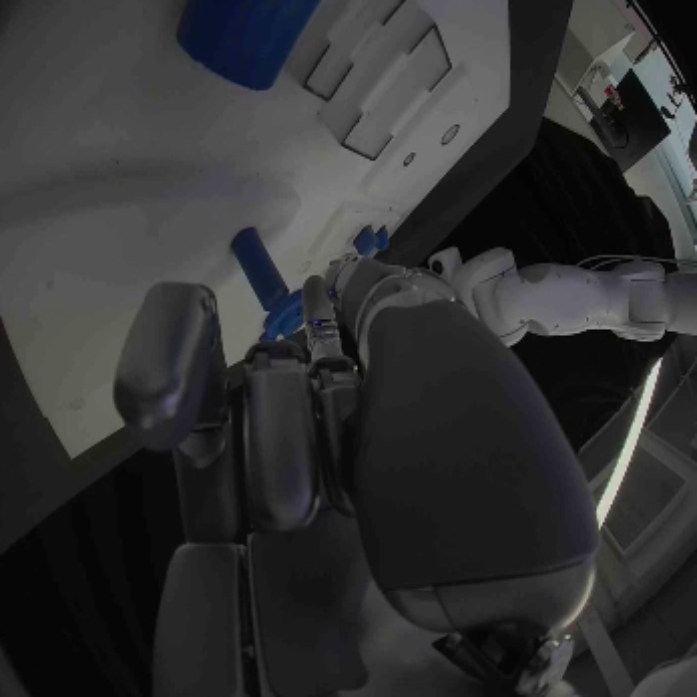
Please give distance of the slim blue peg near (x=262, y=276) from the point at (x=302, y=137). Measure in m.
~0.065 m
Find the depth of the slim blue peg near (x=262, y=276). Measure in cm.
~14.0 cm
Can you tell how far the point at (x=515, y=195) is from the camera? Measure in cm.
~100.2 cm
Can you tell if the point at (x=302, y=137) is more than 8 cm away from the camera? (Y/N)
Y
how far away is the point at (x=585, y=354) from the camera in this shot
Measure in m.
~1.056 m
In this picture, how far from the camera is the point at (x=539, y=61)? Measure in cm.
~18.2 cm
